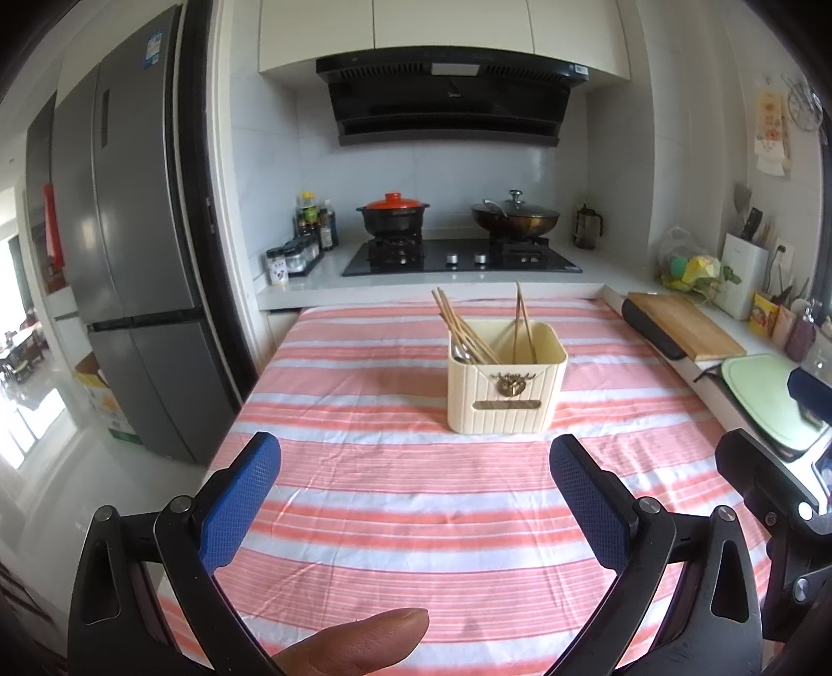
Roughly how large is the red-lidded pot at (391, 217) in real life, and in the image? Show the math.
Real span ≈ 19.9 cm
Edge pixels: (362, 214), (423, 214)
Apparent span = 423 - 362 = 61 px
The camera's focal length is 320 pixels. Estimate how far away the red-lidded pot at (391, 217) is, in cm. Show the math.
Depth = focal length × real span / apparent span = 320 × 19.9 / 61 = 104.4 cm
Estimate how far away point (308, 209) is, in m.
1.12
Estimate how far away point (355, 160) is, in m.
1.15
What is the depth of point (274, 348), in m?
0.94
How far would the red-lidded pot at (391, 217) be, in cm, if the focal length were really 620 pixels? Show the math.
Depth = focal length × real span / apparent span = 620 × 19.9 / 61 = 202.3 cm
